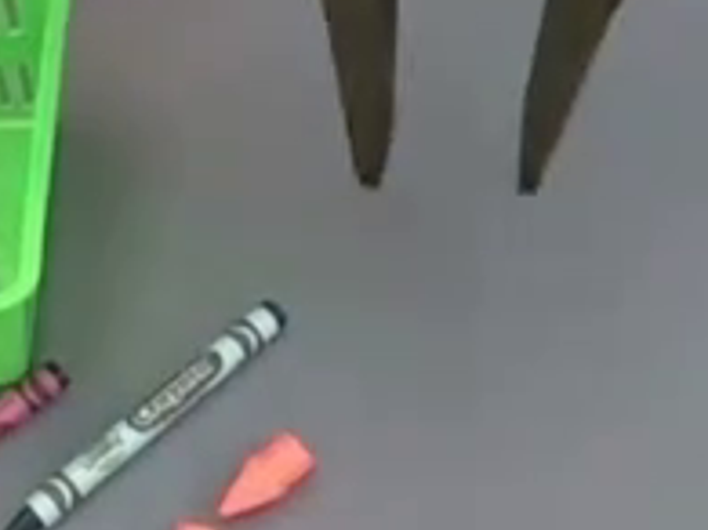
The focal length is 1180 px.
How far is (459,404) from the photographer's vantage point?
295 millimetres

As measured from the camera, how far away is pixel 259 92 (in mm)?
349

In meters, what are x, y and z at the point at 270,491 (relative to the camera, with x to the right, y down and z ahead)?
(-0.020, 0.053, 0.270)

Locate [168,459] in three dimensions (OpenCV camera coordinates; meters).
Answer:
(-0.046, 0.048, 0.282)

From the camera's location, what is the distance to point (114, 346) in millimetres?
299

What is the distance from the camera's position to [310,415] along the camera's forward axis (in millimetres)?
291

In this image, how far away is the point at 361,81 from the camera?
9.44 inches

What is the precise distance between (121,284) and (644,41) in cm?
17.2

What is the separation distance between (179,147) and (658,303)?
0.136m

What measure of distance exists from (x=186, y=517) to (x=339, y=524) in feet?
0.118

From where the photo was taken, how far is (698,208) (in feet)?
1.096

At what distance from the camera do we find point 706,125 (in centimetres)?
35.1

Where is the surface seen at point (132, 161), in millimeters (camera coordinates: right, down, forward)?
(-64, -29, 333)

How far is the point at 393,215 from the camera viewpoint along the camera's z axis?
32.7 centimetres

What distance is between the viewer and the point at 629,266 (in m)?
0.322

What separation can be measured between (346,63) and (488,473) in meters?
0.106
